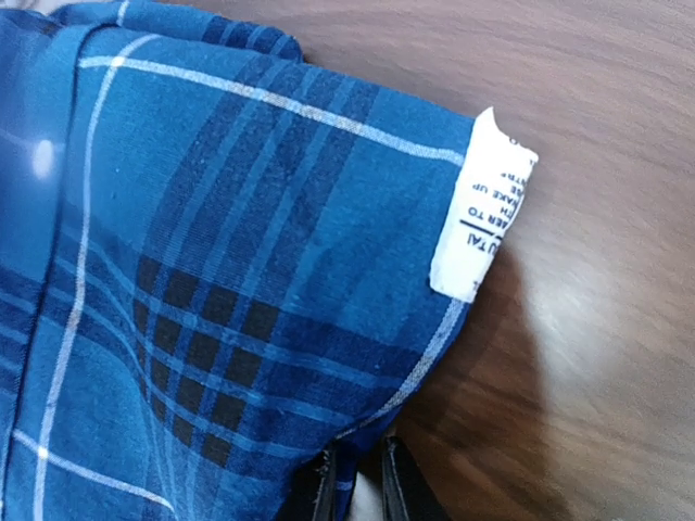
The surface at (616,117) is at a depth of 0.079 meters.
The z-distance from the camera to the surface at (477,279) is 0.084 meters.
The image puts the surface at (335,173) at a depth of 0.088 meters.
The camera sees the surface at (418,340) at a depth of 0.085 meters.
Between the surface at (362,421) and the surface at (477,279), the distance is 0.045 meters.
The depth of the surface at (376,391) is 0.085 meters.
